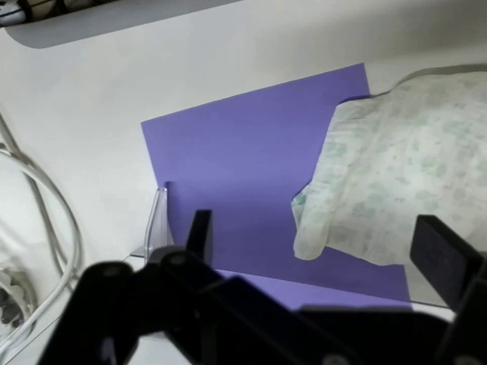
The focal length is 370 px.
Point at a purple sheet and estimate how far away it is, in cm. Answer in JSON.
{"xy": [234, 147], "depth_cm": 42.8}
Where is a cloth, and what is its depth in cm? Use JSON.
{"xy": [431, 145], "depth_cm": 36.0}
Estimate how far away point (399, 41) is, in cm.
37.7
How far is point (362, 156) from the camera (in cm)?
36.6
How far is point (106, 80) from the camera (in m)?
0.443
